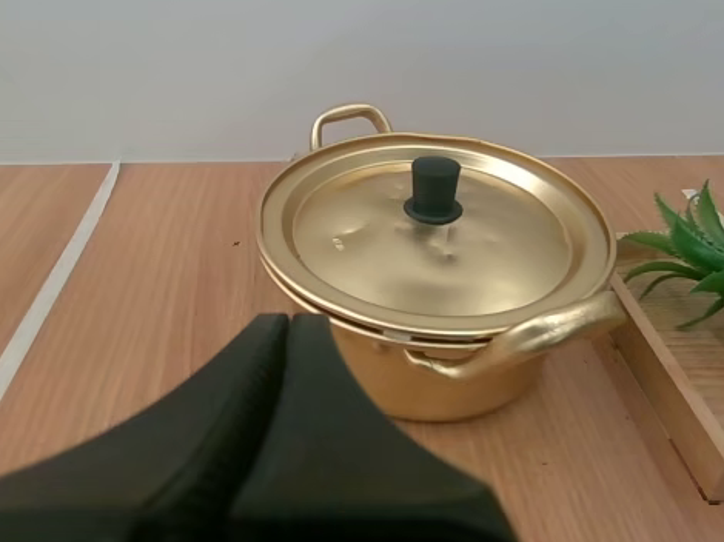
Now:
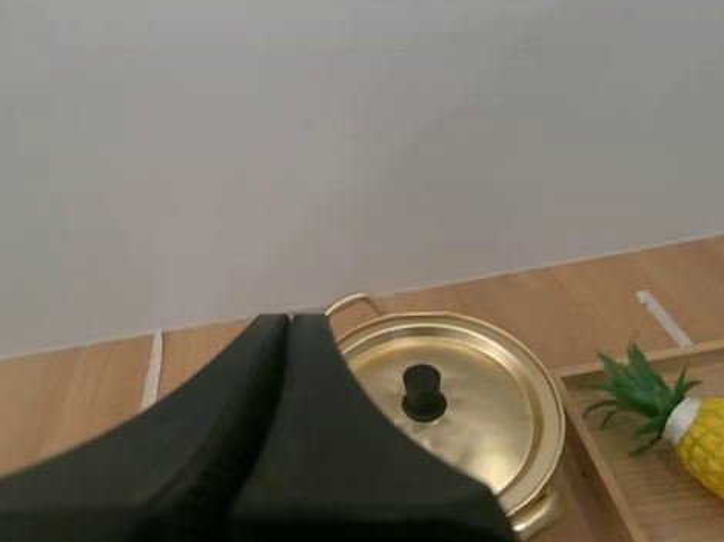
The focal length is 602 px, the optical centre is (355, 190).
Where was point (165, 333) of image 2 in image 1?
[124, 164]
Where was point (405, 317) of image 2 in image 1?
[417, 138]
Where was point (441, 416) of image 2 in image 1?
[454, 221]
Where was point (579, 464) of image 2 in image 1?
[612, 333]
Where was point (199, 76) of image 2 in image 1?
out of view
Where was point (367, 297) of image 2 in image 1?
[371, 110]
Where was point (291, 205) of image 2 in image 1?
[295, 19]
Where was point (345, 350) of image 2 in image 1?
[339, 157]
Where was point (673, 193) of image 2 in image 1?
out of view
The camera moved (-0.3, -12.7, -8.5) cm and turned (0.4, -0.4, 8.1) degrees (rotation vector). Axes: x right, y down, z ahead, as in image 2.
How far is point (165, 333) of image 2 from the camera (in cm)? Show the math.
Same point in image 1: (124, 164)
Lens distortion: small
Corrected for the turn = (124, 164) rotated by (-0.4, 0.4, -8.1) degrees = (128, 201)
Shift in y = 201 - 333 = -132 px
Pixels from centre = 201 - 190 = 11 px
Depth = (focal length × move down - pixels from centre × move ahead) / shift = (602 × (-12.7) - 11 × (-8.5)) / (-132) = (-7645.4 - (-93.5)) / (-132) = -7551.9 / (-132) = 57.2 cm
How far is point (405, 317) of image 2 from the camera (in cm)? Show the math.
Same point in image 1: (417, 138)
Lens distortion: small
Corrected for the turn = (417, 138) rotated by (-0.4, 0.4, -8.1) degrees = (414, 134)
Shift in y = 134 - 317 = -183 px
Pixels from centre = 134 - 190 = -56 px
Depth = (focal length × move down - pixels from centre × move ahead) / shift = (602 × (-12.7) - (-56) × (-8.5)) / (-183) = (-7645.4 - 476) / (-183) = -8121.4 / (-183) = 44.4 cm
